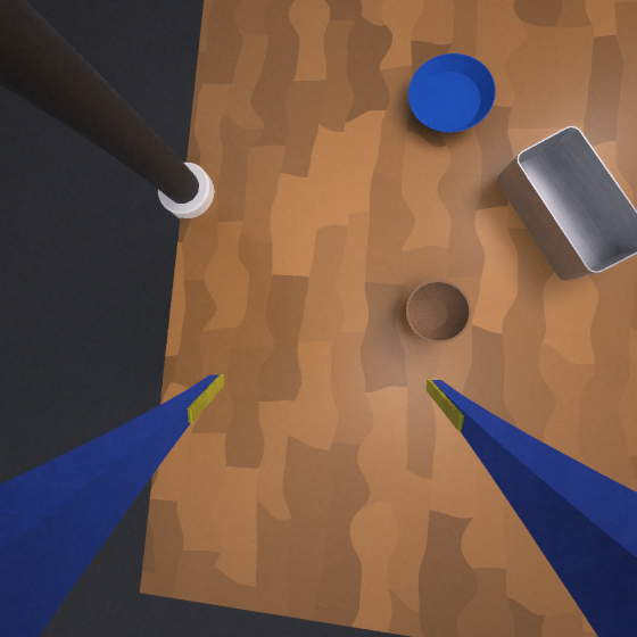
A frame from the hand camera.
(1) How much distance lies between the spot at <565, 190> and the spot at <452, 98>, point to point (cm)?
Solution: 23 cm
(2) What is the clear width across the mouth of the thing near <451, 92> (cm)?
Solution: 13 cm
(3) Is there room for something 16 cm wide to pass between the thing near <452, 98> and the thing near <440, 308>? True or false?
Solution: True
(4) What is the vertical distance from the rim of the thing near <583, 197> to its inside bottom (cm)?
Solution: 5 cm
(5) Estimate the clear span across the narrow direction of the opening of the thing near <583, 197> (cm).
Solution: 9 cm
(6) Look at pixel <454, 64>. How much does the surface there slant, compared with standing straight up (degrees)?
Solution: 43°
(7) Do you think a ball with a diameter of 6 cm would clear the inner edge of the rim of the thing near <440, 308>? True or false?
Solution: True
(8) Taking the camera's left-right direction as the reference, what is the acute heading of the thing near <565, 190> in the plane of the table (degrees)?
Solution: 62°
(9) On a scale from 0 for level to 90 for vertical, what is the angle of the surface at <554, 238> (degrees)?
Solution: 90°
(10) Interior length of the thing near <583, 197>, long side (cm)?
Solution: 19 cm
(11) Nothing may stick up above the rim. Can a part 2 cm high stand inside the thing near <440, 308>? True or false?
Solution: True
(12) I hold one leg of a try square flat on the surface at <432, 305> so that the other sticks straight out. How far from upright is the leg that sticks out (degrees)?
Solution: 0°
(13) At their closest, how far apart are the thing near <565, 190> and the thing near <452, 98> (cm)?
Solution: 8 cm
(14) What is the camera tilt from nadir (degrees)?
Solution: 7°
